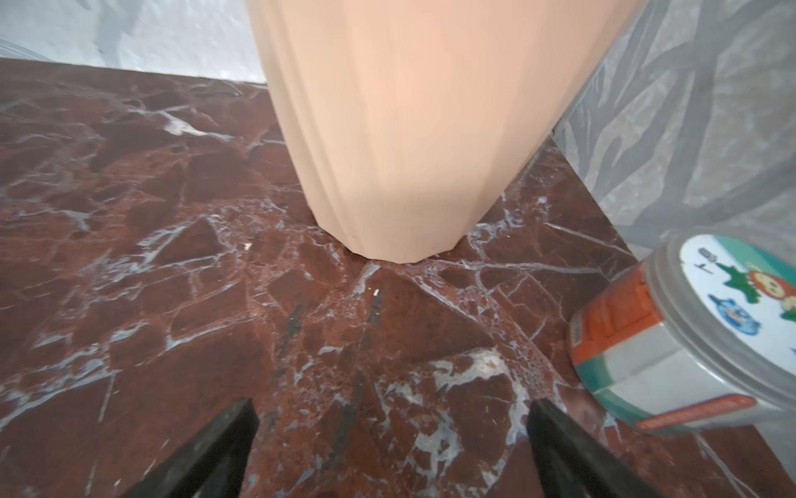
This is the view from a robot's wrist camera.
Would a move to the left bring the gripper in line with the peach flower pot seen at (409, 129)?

no

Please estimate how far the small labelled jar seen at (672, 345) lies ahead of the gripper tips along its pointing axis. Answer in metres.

0.039 m

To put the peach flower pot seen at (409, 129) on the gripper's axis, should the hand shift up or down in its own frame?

up

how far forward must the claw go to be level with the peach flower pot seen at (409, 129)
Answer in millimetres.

66 mm

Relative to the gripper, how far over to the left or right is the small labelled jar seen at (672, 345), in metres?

right by 0.139 m

